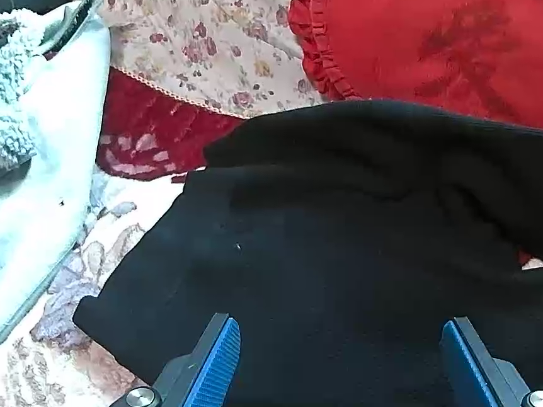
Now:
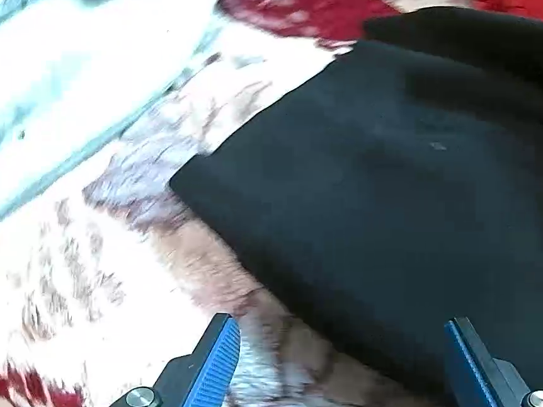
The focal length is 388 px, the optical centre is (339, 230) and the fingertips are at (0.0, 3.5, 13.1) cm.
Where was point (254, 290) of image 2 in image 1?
[136, 381]
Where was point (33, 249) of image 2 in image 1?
[7, 377]
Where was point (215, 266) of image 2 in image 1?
[109, 366]
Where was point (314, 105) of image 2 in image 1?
[157, 240]
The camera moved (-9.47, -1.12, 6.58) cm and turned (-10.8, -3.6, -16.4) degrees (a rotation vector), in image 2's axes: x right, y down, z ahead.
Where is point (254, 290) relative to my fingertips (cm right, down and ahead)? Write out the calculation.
In image 1: (136, 381)
Lens distortion: too large to triangulate
Depth by eye ~ 16.3 cm
Right of the camera ~ -3.7 cm
Down from the camera ~ 2.6 cm
From the fingertips = (right, down, depth) - fingertips = (-3.7, 2.6, 16.3) - (0.0, 3.5, 13.1) = (-3.7, -0.9, 3.2) cm
Would the fingertips close on that exact spot? no
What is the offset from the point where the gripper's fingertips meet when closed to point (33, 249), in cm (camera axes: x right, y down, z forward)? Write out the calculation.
In image 1: (7, 377)
Lens distortion: too large to triangulate
Depth by eye ~ 16.2 cm
Right of the camera ~ -16.6 cm
Down from the camera ~ 1.1 cm
From the fingertips = (right, down, depth) - fingertips = (-16.6, 1.1, 16.2) - (0.0, 3.5, 13.1) = (-16.6, -2.4, 3.1) cm
Would the fingertips close on that exact spot? no
